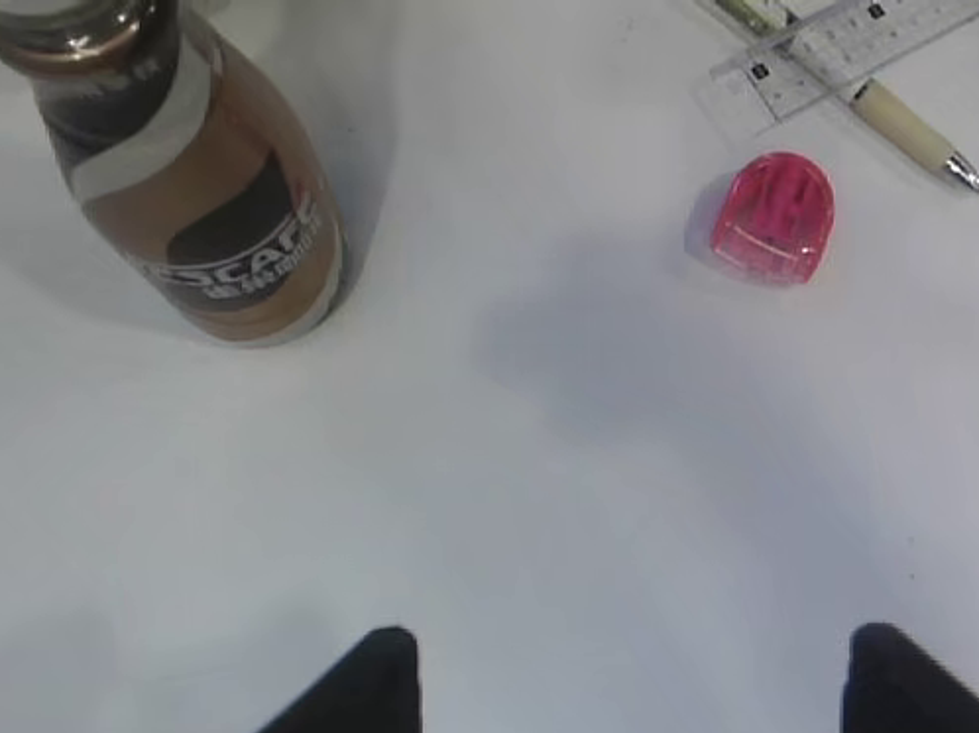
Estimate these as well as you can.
Question: Give the two-axis move, ignoring depth, that centers the gripper on the bottle. Give it in cm. Reply in plain English.
Answer: For the TCP to aim directly at the bottle, the required in-plane correction is 9.8 centimeters to the left and 5.4 centimeters up.

Question: What forward advance puts the fingertips level with the bottle (cm)? Reply in plain English.
Answer: The approach-axis offset between the TCP and the bottle is 12.2 centimeters.

Question: Quick one: is the pink pencil sharpener leftward of the tool tip? (Y/N)
Answer: N

Question: Find how much the pink pencil sharpener is above or below the end effector axis, per the wrist camera. Give it in cm. Reply in plain English.
Answer: According to the wrist camera, the pink pencil sharpener sits relative to the claw's center line at 2.4 centimeters up.

Question: What depth would a depth sensor at the camera report for the pink pencil sharpener (cm)? Reply in plain English.
Answer: The depth at the pink pencil sharpener is 31.9 centimeters.

